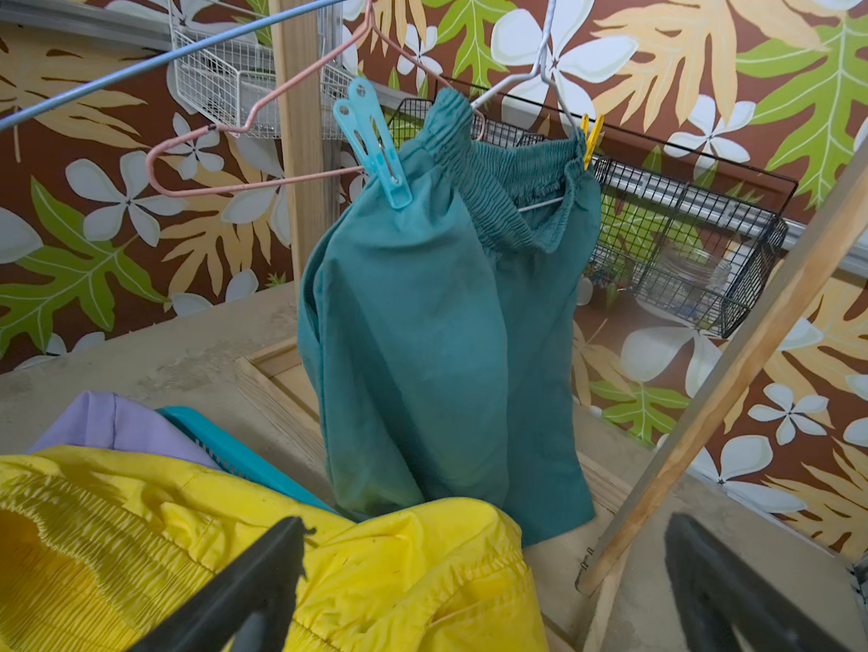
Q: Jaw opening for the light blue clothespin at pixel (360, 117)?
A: about 0.8 inches
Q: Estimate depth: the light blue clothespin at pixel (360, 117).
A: about 6.8 inches
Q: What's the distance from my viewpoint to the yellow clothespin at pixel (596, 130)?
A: about 16.2 inches
